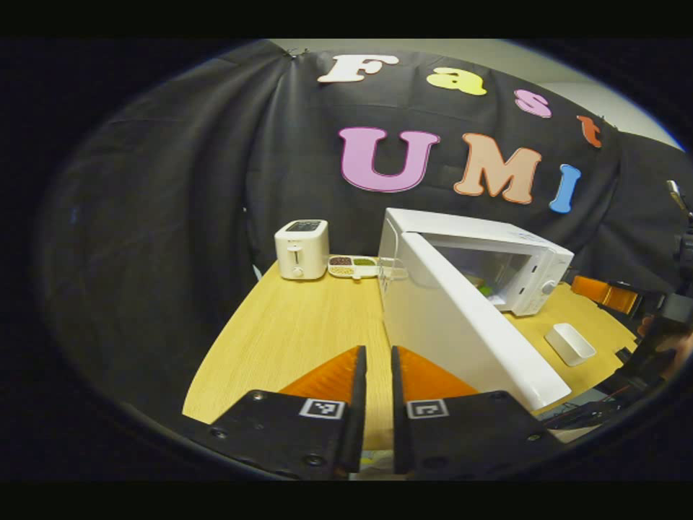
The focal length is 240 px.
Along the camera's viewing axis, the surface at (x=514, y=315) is 0.459 m out.
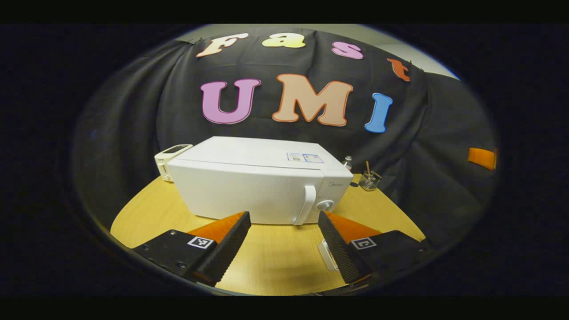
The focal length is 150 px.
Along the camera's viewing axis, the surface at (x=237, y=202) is 0.308 m out.
